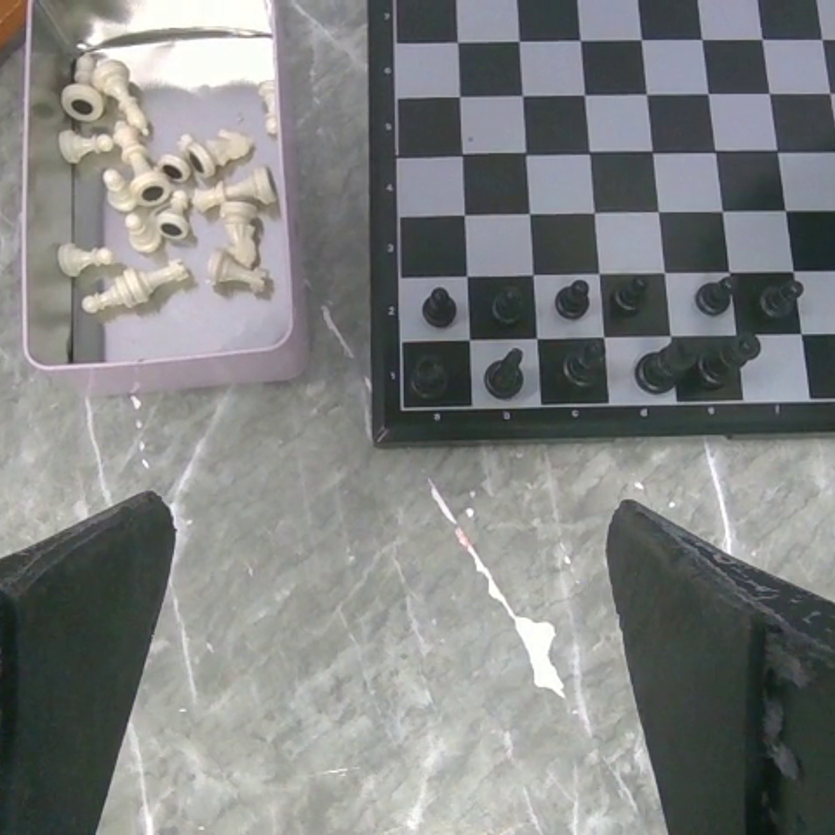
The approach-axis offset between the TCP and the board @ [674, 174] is twenty-five centimetres.
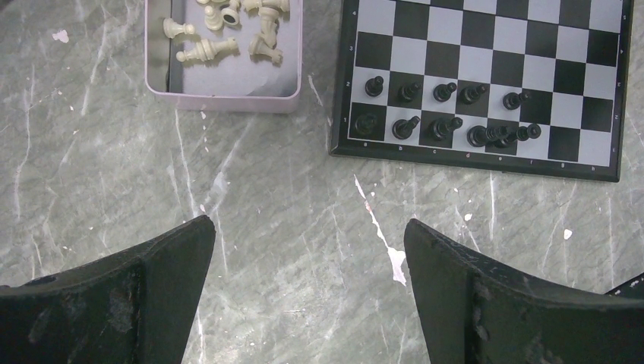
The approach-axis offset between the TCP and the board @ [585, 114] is seventeen centimetres.
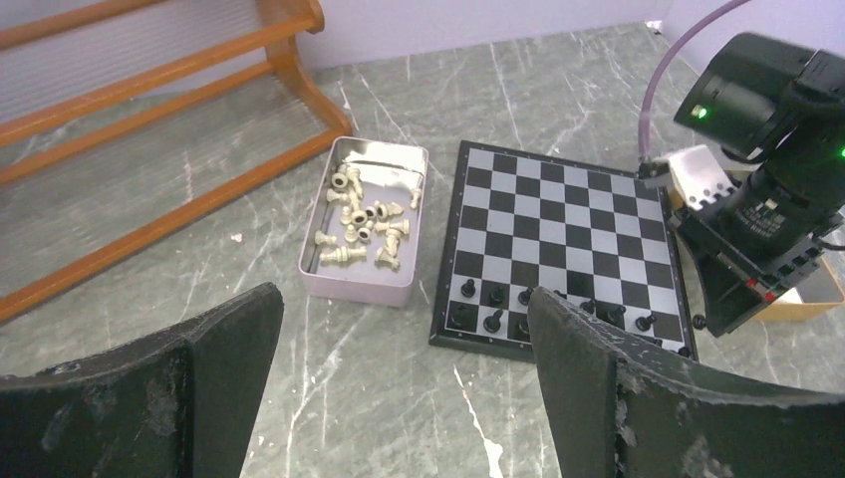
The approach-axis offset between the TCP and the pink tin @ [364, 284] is sixteen centimetres.
